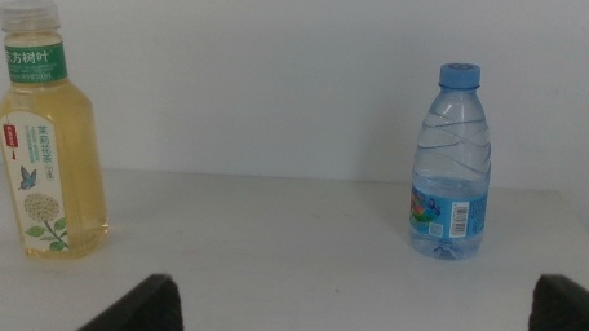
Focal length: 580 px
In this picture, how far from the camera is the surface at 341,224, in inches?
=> Around 22.3in.
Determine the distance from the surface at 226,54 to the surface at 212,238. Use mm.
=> Just about 205mm.
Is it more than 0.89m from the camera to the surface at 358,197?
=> No.
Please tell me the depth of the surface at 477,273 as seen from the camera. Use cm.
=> 48.2cm from the camera.
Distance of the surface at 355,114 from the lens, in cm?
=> 63.5cm from the camera.
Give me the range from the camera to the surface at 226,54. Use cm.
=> The surface at 226,54 sits about 62.9cm away.
